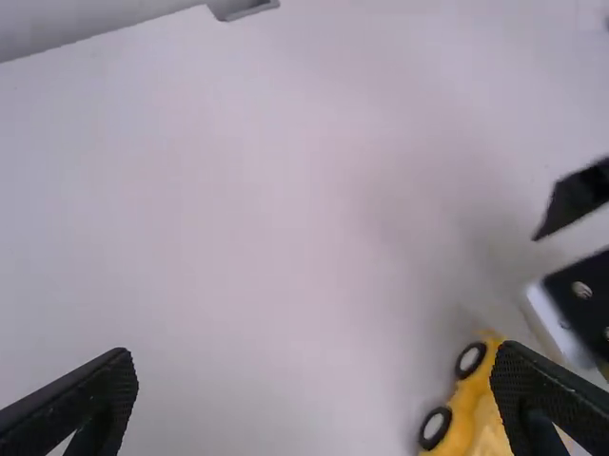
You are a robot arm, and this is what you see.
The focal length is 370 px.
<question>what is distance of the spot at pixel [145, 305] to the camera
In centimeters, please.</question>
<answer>Approximately 23.3 centimeters</answer>
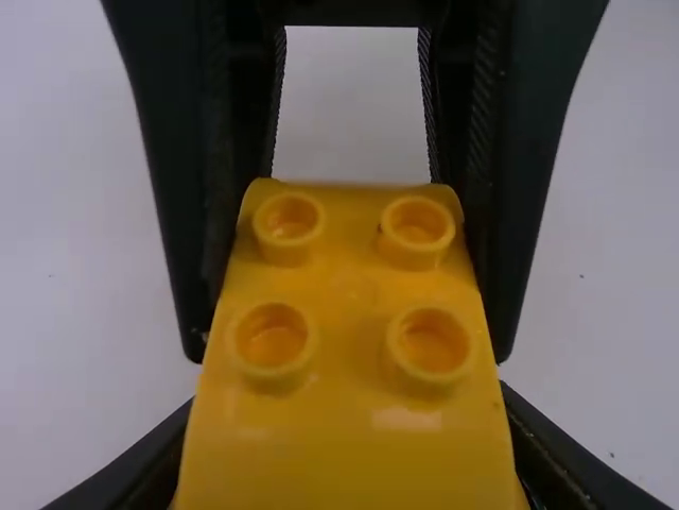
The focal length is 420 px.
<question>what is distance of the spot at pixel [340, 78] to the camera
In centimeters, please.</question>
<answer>Approximately 19.3 centimeters</answer>
